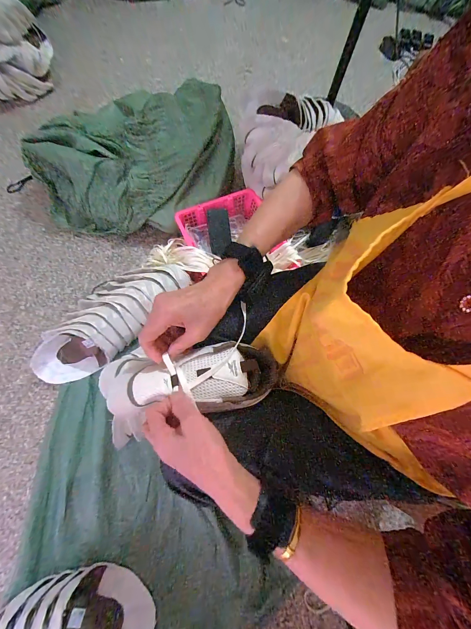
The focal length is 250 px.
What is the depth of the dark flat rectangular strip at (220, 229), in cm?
91.4
